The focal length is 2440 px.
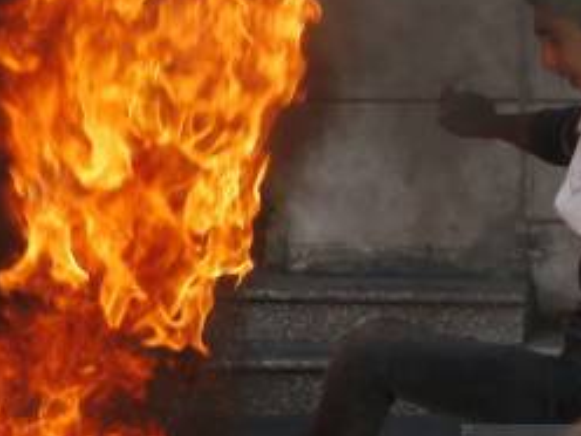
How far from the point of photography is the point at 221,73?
515 cm

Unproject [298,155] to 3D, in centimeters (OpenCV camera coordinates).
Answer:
(3, -25, 968)

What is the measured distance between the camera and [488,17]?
961 centimetres

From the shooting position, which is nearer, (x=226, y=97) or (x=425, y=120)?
(x=226, y=97)

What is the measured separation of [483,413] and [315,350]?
4.57 metres

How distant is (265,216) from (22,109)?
4.68 m

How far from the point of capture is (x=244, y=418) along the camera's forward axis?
354 inches

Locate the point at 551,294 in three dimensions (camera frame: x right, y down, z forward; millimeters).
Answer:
(1043, 304, 9713)

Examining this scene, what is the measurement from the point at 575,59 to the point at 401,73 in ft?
15.6

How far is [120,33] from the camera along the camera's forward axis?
5054 millimetres

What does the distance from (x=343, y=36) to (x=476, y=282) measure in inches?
43.3

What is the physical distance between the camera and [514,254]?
962 cm

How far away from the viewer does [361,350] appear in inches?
190

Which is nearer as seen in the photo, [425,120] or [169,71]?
[169,71]

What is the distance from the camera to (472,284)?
9.49 meters

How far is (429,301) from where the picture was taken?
30.9ft

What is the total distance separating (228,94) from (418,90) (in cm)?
455

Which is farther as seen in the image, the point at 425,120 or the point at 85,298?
the point at 425,120

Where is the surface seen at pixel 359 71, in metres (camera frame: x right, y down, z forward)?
(0.27, -0.58, 9.62)

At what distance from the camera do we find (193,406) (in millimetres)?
5804

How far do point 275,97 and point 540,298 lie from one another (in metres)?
4.55
